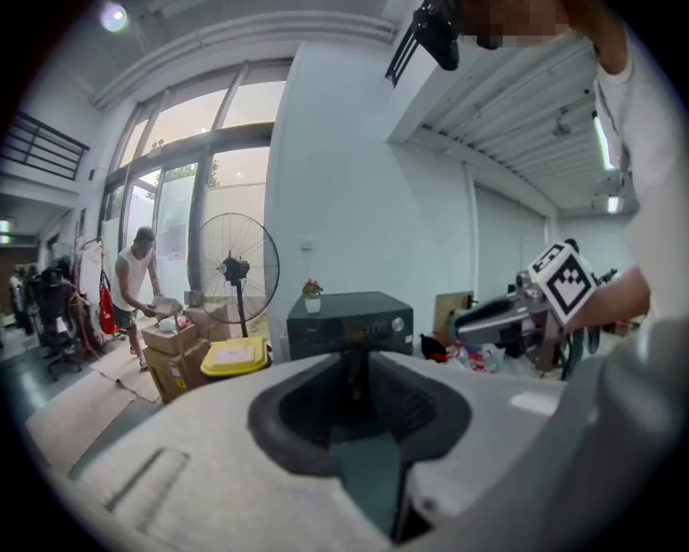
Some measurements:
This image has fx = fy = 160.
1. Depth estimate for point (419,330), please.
Roughly 1.604 m.
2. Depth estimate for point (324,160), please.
Roughly 1.309 m.
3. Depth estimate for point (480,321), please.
Roughly 0.191 m.
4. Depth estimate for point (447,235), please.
Roughly 1.624 m.
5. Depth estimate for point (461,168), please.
Roughly 1.652 m.
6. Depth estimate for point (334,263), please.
Roughly 1.396 m.
